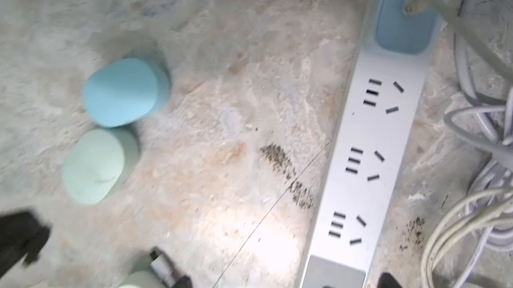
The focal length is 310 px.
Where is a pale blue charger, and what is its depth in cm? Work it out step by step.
Pixel: (128, 89)
Edge pixels: (85, 108), (165, 74)
Size in pixels = √((165 - 85)² + (108 - 74)²) = 87 px
Physical size ≈ 6.1 cm
Distance from the camera = focal length · physical size / size in pixels = 310 · 6.1 / 87 = 21.7 cm
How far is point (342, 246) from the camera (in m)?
0.20
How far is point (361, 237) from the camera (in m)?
0.20
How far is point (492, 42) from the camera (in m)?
0.21
